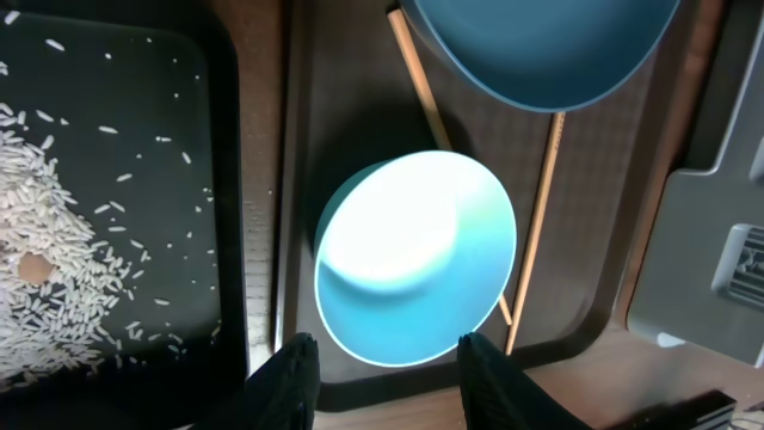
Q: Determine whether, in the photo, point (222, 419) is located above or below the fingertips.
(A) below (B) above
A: (A)
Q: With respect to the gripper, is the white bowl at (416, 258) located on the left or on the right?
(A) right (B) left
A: (A)
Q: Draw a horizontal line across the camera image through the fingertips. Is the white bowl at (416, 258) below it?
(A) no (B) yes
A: (A)
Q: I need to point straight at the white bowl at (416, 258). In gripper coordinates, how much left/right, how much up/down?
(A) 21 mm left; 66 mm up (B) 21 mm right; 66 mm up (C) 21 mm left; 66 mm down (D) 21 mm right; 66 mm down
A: (D)
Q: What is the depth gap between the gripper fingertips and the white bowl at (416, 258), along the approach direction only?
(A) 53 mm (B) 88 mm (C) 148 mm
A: (C)
